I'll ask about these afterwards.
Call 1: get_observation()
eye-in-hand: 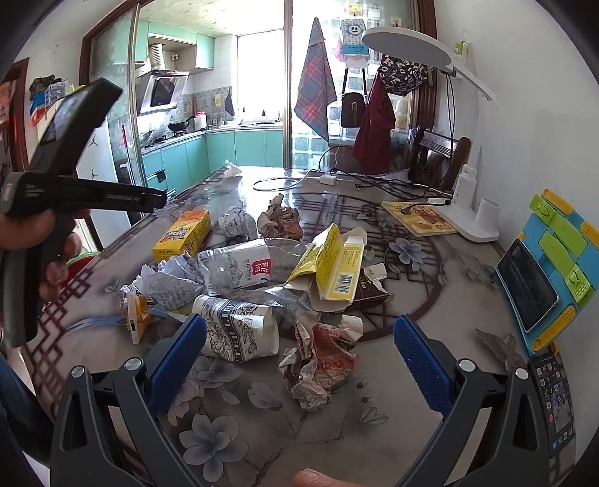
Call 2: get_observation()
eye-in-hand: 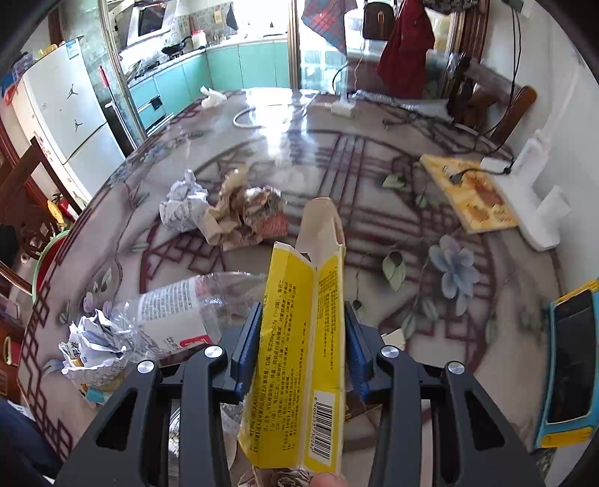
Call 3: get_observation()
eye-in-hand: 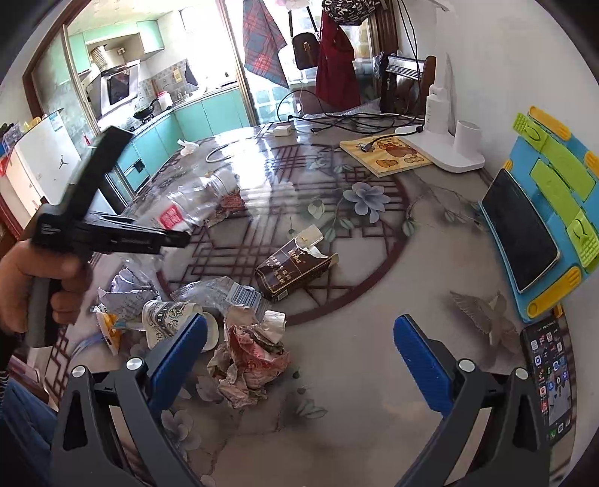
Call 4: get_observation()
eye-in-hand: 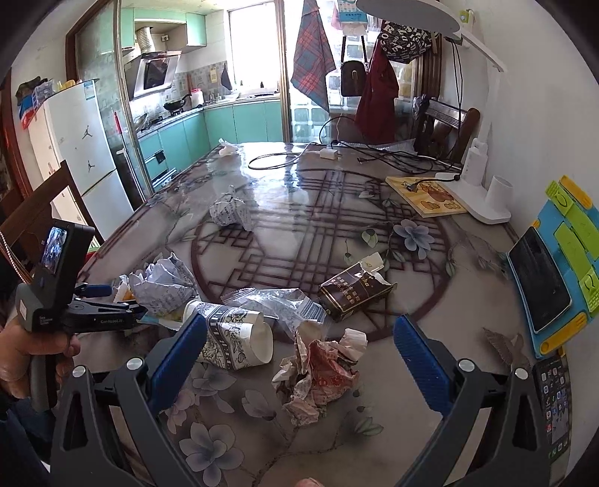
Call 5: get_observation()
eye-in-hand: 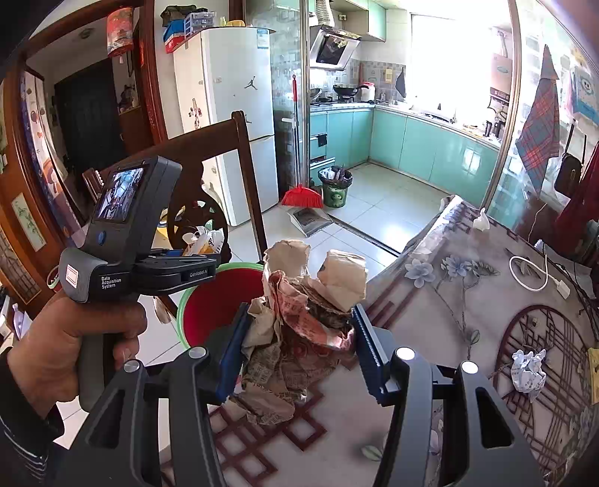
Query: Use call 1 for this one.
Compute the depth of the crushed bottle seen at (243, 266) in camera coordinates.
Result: About 268 mm.
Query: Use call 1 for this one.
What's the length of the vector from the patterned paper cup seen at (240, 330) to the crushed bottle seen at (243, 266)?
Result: ~88 mm
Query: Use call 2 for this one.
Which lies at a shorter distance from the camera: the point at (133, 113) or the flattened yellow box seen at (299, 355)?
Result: Looks like the flattened yellow box seen at (299, 355).
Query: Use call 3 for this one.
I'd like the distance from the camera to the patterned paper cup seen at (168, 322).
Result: The camera is 193 mm from the patterned paper cup seen at (168, 322).
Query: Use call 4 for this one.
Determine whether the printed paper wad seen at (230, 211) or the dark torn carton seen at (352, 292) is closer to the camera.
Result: The dark torn carton is closer.
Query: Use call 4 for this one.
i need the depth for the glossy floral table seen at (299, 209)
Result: That's 405 mm.
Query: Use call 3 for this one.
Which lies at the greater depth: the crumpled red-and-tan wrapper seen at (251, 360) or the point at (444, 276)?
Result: That would be the point at (444, 276).
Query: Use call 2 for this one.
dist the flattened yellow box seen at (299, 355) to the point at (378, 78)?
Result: Roughly 1012 mm in a straight line.
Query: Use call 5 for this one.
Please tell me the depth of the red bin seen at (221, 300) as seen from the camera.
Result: I'd estimate 517 mm.
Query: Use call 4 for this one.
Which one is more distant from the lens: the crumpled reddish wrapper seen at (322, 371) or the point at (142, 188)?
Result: The point at (142, 188) is further.
